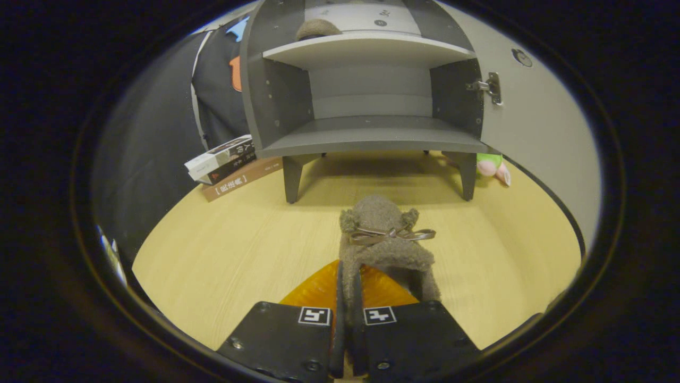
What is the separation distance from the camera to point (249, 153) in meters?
0.438

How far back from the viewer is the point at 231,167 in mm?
398

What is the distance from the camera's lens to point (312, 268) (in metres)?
0.196

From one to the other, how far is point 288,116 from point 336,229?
0.269 metres

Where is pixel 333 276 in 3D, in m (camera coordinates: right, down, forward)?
(-0.009, 0.074, 0.117)

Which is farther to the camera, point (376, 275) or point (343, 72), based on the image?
point (343, 72)

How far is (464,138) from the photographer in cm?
21.3

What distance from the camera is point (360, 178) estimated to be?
384 mm

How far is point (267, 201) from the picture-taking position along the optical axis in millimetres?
331

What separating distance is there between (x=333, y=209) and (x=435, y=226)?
17.5 cm

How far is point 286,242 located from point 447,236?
242mm

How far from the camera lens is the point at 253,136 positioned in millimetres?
223

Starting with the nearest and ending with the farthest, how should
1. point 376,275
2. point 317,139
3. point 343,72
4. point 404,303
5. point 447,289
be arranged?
point 404,303, point 376,275, point 447,289, point 317,139, point 343,72

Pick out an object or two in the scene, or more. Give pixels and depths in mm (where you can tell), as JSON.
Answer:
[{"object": "grey shoe cabinet", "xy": [372, 133], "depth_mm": 247}, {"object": "fuzzy brown shoe", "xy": [383, 239]}]

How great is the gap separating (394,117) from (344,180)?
0.758 ft

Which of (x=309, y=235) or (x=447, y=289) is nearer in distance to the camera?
(x=447, y=289)

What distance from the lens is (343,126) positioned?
0.310m

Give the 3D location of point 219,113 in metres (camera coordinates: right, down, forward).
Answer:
(-0.634, -0.463, 0.586)
